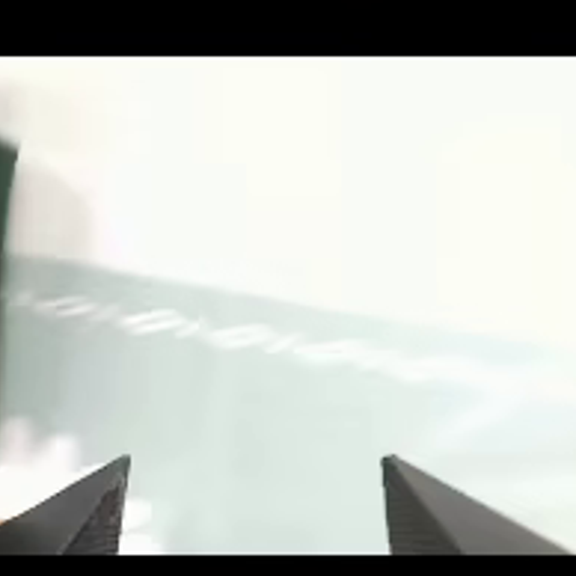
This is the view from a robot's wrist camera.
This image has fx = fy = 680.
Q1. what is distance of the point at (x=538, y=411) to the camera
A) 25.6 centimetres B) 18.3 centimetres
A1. A) 25.6 centimetres

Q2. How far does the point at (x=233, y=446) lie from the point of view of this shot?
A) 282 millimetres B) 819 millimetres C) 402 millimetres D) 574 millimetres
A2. A) 282 millimetres

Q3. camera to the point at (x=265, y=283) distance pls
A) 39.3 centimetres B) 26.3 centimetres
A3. B) 26.3 centimetres

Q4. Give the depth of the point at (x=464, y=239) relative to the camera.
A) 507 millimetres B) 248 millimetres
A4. B) 248 millimetres

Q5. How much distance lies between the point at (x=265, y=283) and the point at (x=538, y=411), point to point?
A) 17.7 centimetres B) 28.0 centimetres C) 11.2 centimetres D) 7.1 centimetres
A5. C) 11.2 centimetres

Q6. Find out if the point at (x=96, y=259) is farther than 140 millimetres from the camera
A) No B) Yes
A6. B) Yes

